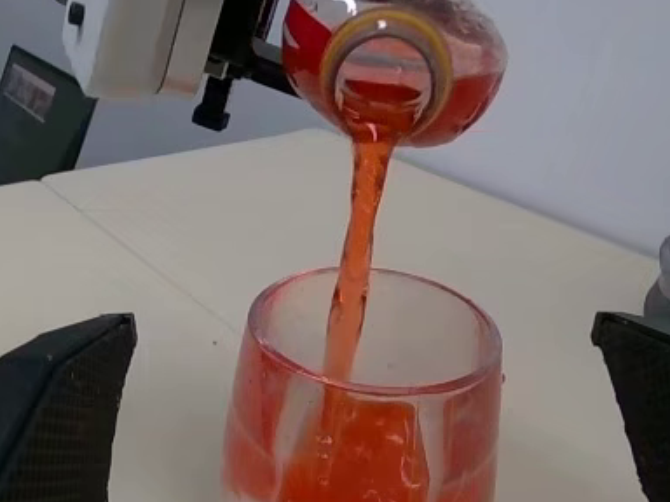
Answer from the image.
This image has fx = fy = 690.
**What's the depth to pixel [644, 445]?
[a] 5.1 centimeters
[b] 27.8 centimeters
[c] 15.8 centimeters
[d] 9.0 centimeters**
d

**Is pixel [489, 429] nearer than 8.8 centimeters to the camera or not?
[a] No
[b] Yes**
a

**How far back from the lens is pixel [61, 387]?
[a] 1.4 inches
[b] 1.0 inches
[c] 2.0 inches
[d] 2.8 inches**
d

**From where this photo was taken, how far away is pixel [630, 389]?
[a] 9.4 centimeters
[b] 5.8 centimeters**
a

